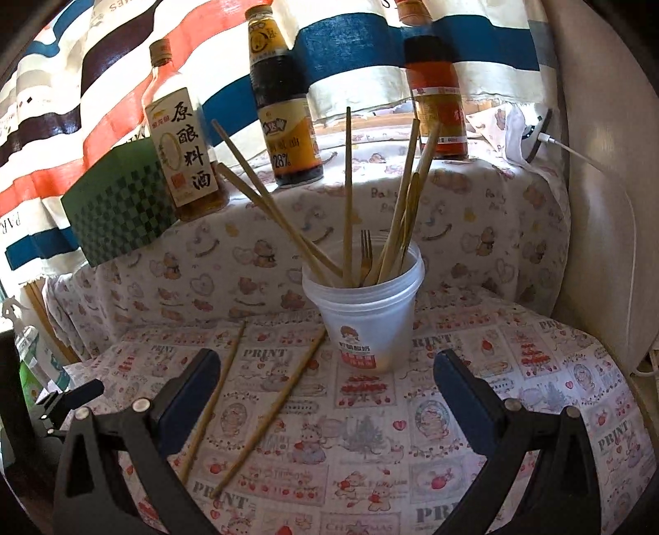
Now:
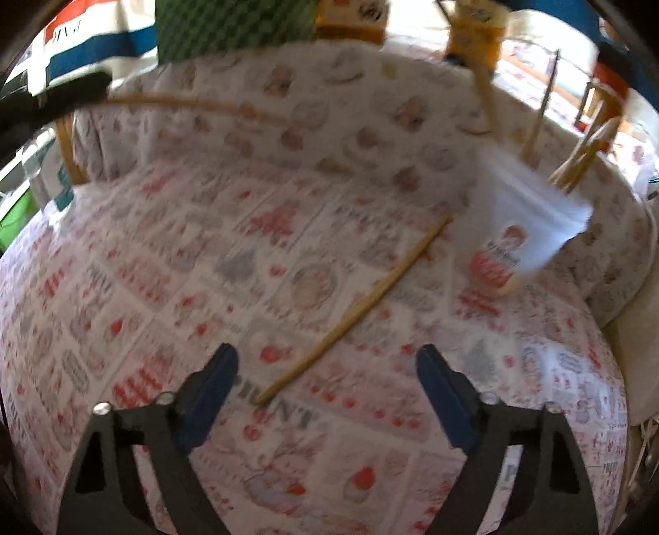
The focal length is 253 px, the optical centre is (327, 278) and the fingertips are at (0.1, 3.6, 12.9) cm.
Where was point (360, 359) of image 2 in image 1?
[267, 460]
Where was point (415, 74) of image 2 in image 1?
[249, 221]
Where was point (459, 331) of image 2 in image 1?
[343, 419]
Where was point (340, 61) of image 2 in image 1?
[199, 236]
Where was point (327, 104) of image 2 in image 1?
[208, 272]
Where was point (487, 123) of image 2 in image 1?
[320, 228]
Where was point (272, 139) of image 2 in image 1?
[190, 307]
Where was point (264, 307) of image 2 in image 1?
[207, 441]
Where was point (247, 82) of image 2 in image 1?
[153, 273]
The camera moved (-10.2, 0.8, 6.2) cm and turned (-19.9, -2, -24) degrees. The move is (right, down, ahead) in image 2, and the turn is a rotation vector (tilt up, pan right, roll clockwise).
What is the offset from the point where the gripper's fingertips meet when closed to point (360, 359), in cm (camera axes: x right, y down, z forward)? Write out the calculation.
Same point in image 1: (267, 460)
Lens distortion: too large to triangulate
Depth ≈ 13.3 cm
Right of the camera ≈ 1.8 cm
Down from the camera ≈ 4.5 cm
Offset = (right, down, depth) − fingertips = (1.8, 4.5, 13.3) − (0.1, 3.6, 12.9) = (1.7, 0.9, 0.4) cm
Between the fingers? yes
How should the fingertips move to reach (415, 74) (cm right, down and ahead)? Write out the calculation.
Same point in image 1: (249, 221)
Lens distortion: too large to triangulate
Depth ≈ 15.5 cm
Right of the camera ≈ 7.6 cm
Down from the camera ≈ -17.6 cm
Offset = (right, down, depth) − fingertips = (7.6, -17.6, 15.5) − (0.1, 3.6, 12.9) = (7.5, -21.2, 2.6) cm
Between the fingers? no
